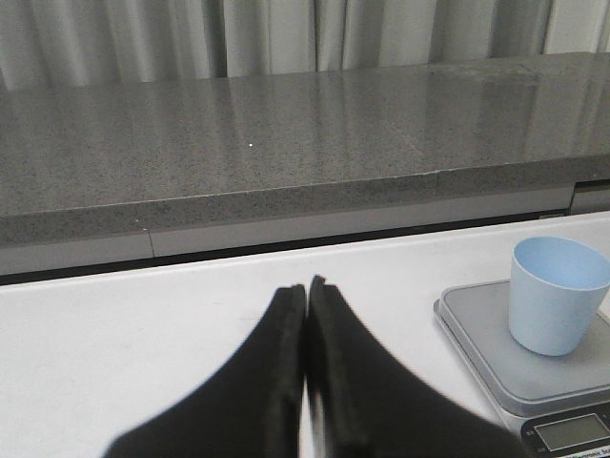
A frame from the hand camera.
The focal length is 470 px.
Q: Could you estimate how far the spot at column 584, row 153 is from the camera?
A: about 643 mm
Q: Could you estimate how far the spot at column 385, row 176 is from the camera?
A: about 598 mm
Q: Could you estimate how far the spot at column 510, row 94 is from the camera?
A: about 906 mm
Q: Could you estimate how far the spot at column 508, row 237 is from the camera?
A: about 643 mm
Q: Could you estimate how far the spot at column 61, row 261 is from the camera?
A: about 586 mm
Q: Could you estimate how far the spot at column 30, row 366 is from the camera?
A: about 462 mm
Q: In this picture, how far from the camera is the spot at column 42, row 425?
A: about 405 mm
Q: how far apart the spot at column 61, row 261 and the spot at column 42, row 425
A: about 230 mm
